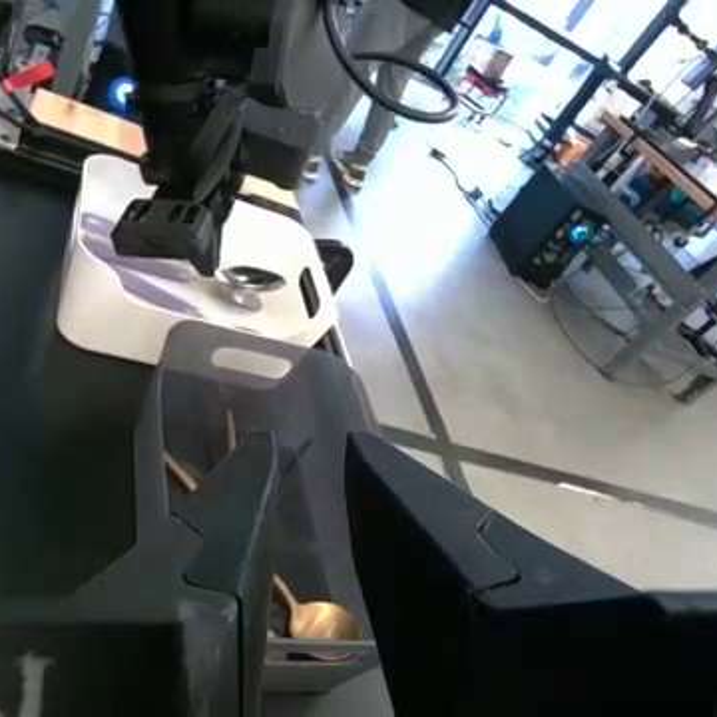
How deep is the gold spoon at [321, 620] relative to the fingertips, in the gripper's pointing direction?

19.7 centimeters

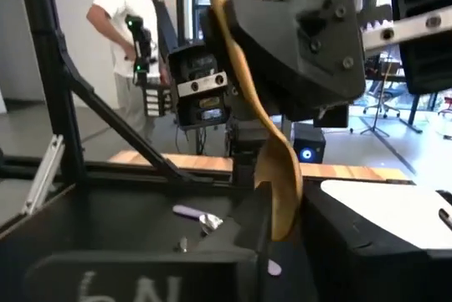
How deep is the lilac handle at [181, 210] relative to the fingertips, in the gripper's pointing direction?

32.9 centimeters

